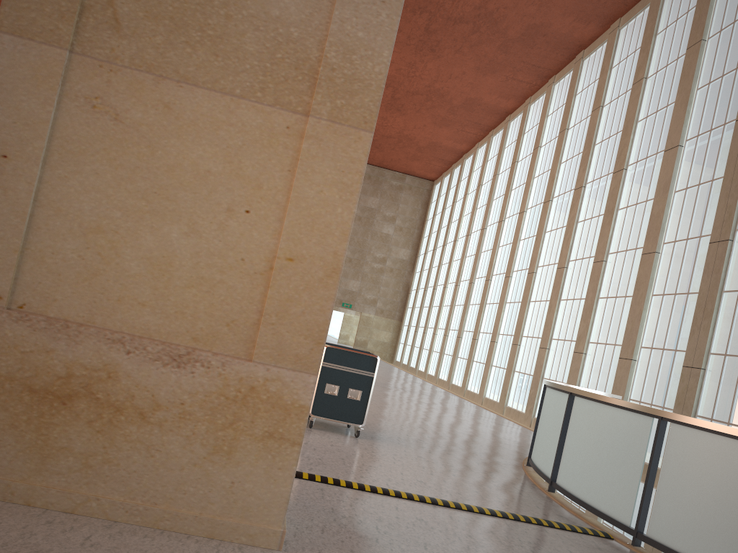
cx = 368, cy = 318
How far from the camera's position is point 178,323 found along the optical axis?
16.8 ft

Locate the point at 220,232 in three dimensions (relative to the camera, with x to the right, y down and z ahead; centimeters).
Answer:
(-121, -69, 517)

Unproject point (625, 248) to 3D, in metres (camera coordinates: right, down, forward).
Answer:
(9.03, -2.48, 22.49)

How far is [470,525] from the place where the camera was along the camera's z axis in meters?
7.29

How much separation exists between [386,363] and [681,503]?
41.4 meters

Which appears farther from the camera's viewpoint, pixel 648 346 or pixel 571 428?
pixel 648 346

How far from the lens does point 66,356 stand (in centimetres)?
499

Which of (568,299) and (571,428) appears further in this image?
(568,299)

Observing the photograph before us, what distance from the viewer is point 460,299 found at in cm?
4217

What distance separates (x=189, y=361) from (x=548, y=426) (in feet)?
26.2

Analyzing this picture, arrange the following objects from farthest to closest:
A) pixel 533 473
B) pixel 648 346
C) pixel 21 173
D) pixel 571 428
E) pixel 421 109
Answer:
1. pixel 421 109
2. pixel 648 346
3. pixel 533 473
4. pixel 571 428
5. pixel 21 173

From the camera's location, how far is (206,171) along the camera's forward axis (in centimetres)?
515

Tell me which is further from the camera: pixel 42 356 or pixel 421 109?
pixel 421 109

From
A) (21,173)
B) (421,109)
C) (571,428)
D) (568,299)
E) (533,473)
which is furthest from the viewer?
(421,109)

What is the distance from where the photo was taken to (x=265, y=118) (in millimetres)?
5212

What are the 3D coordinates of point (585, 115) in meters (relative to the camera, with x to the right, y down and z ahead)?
(9.73, -9.12, 28.66)

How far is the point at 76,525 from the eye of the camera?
4755mm

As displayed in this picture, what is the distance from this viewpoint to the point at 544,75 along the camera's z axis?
33.9 metres

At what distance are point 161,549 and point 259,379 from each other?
1446 millimetres

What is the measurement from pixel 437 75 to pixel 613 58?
12.2 m

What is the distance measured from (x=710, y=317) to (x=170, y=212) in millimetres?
15931

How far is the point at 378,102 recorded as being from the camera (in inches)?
209

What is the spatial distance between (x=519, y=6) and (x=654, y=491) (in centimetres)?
2114
